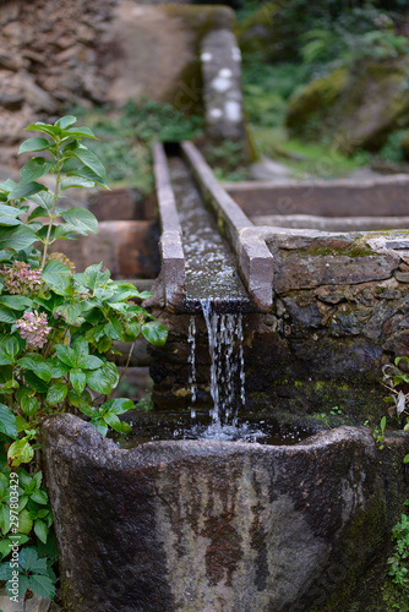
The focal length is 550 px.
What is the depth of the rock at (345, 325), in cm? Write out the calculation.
Opposite edges: (328, 326), (362, 326)
Real span ≈ 19.3 cm
Apparent span = 362 - 328 = 34 px
Depth = focal length * real span / apparent span = 550 * 19.3 / 34 = 312.2 cm
